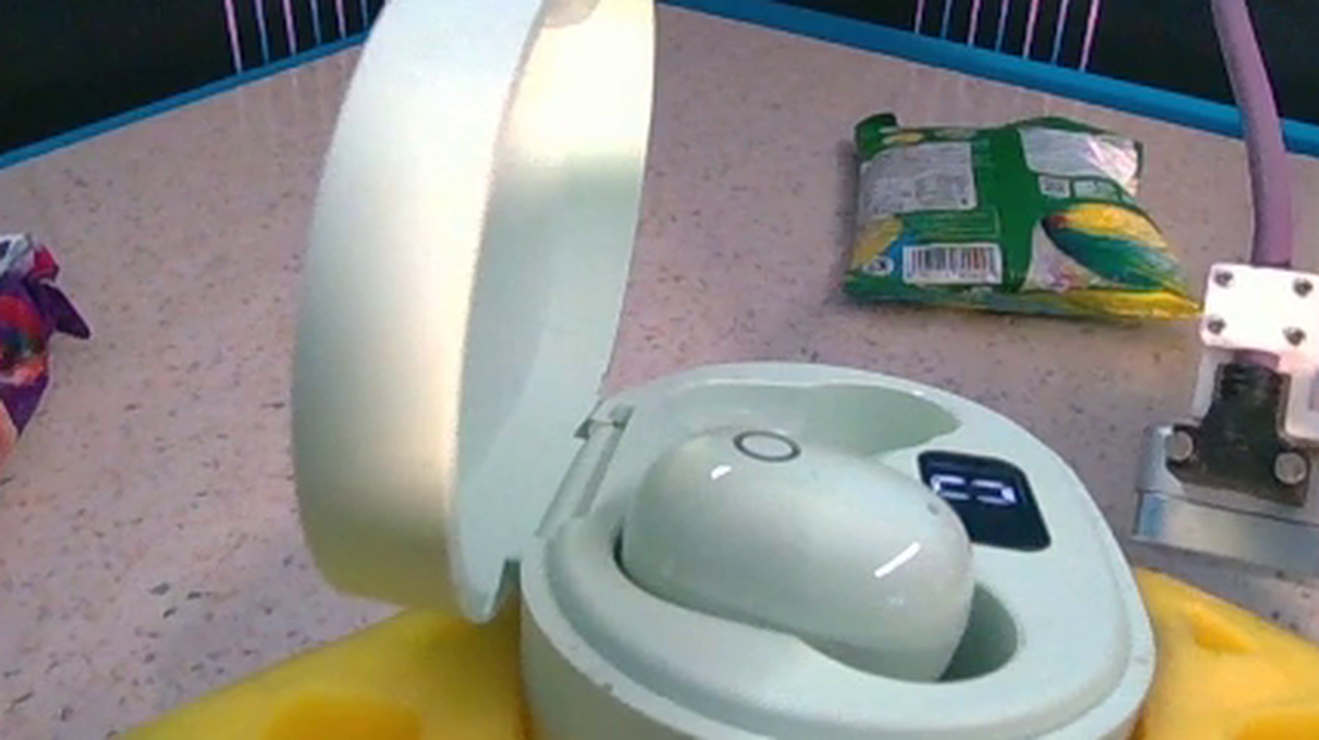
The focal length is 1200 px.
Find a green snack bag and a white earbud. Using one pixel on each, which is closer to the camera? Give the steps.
Green snack bag: at (1018, 217), depth ≈ 46.5 cm
White earbud: at (821, 547), depth ≈ 6.5 cm
Comparison: 6.5 < 46.5
Answer: white earbud
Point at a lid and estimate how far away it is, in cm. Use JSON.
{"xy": [479, 201], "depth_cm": 5.4}
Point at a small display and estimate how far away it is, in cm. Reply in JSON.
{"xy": [990, 494], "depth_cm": 8.5}
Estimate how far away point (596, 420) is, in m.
0.087
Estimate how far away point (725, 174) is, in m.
0.546
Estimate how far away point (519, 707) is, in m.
0.067
